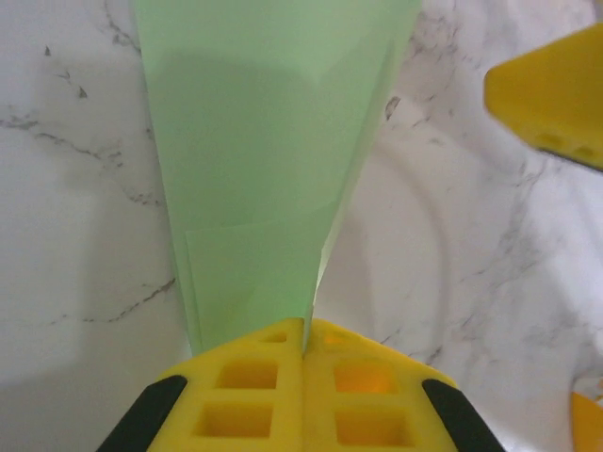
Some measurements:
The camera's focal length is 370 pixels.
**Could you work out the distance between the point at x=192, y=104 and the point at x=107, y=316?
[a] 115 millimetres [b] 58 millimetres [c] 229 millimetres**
[b]

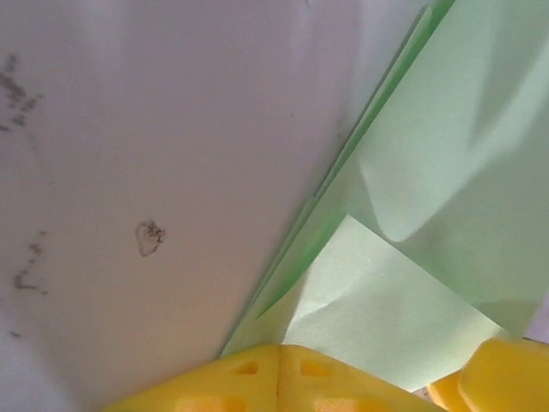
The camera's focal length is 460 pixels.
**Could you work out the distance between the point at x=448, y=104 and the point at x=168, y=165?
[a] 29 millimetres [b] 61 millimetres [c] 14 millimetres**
[b]

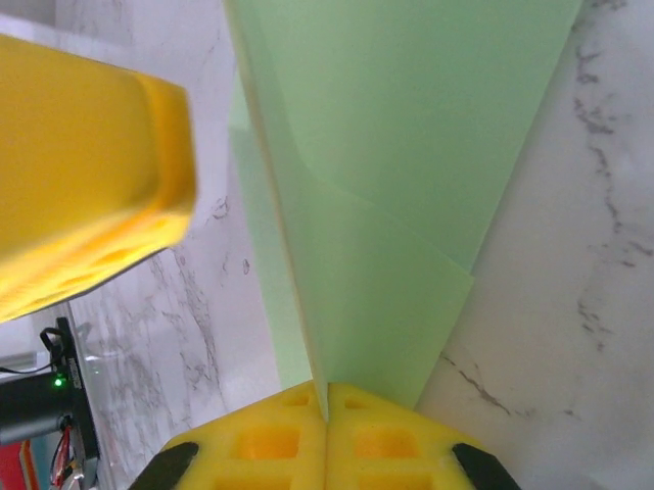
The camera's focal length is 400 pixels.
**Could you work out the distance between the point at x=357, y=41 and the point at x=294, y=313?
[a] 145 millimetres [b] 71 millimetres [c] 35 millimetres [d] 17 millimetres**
[b]

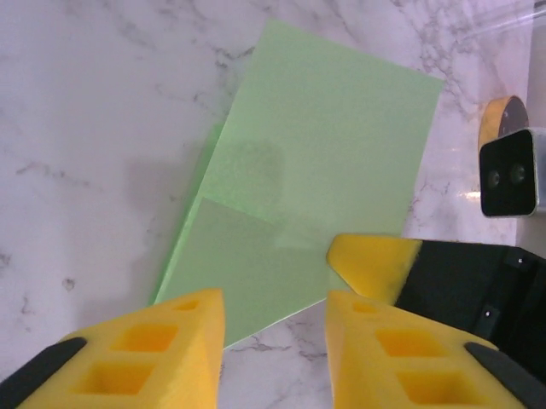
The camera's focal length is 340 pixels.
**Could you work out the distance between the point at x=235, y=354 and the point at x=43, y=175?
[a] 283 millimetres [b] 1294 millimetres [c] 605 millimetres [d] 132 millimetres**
[d]

